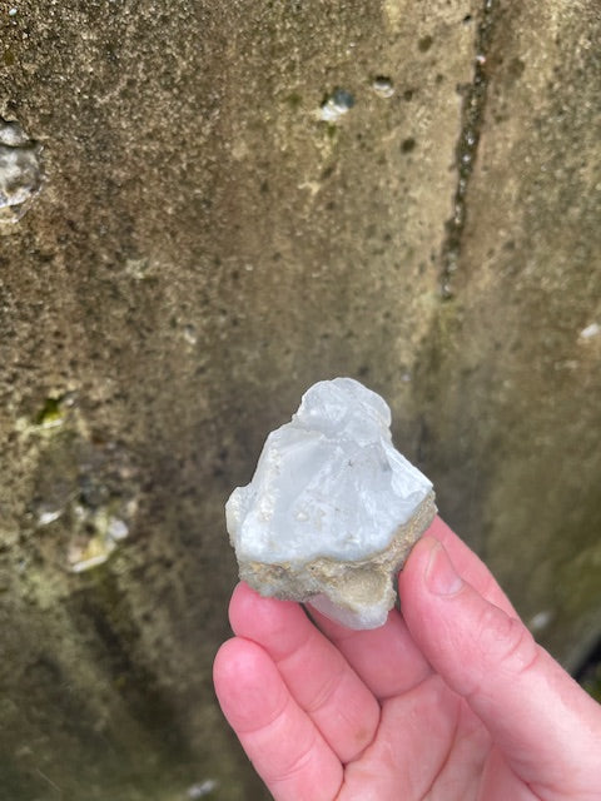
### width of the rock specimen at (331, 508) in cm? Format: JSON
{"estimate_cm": 5.0}

